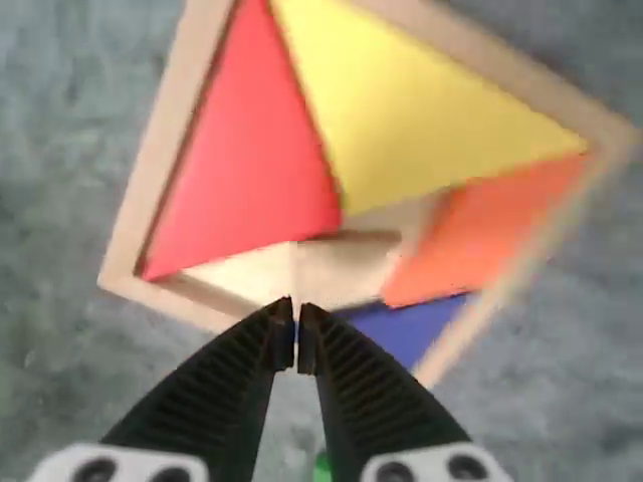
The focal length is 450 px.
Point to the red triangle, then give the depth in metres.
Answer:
(252, 171), 0.134 metres

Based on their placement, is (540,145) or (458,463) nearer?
(458,463)

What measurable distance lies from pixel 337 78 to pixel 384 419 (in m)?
0.085

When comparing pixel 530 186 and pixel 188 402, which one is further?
pixel 530 186

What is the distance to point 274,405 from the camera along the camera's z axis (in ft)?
0.605

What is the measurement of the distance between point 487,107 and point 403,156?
2.6 centimetres

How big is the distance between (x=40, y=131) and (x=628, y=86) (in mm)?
171

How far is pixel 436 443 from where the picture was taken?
82 mm

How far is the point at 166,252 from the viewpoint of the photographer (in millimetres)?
147

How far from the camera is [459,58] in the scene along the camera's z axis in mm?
119

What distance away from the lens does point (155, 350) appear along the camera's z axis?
173mm

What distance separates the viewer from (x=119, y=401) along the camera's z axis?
0.607ft

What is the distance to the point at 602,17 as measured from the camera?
121 mm

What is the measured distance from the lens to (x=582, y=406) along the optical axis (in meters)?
0.184

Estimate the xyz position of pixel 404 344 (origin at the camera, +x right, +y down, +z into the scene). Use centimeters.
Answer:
(2.6, 3.7, 16.2)

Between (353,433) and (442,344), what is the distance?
0.083 metres

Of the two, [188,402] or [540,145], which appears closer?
[188,402]

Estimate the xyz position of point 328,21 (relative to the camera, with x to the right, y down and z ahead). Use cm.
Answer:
(-0.1, -5.6, 11.5)
